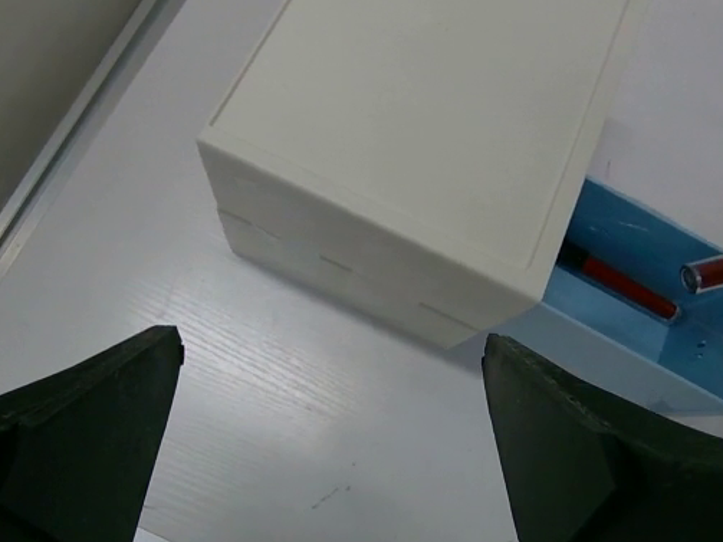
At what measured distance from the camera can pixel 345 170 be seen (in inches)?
9.94

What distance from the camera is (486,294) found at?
26.6cm

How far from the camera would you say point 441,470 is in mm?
376

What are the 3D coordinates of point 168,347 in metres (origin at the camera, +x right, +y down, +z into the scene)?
(-0.050, 0.020, 0.144)

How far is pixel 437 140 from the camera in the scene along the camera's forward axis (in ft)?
0.860

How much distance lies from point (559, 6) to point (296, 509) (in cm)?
33.0

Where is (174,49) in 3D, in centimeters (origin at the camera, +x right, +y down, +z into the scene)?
(-14.6, -17.3, 43.8)

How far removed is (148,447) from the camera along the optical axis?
128 millimetres

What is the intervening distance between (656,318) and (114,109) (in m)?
0.398

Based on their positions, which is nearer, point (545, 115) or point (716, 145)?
point (545, 115)

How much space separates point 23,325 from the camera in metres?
0.368

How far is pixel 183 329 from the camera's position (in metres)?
0.381

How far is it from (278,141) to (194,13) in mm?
265

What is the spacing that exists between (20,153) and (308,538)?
0.347 m

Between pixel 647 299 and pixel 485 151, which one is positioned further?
pixel 647 299

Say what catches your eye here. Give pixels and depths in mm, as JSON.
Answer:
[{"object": "box", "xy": [437, 104], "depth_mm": 267}, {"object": "open light-blue drawer", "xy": [696, 348], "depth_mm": 305}]

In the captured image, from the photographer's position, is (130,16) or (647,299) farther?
(130,16)

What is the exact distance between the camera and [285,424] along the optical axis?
372 mm
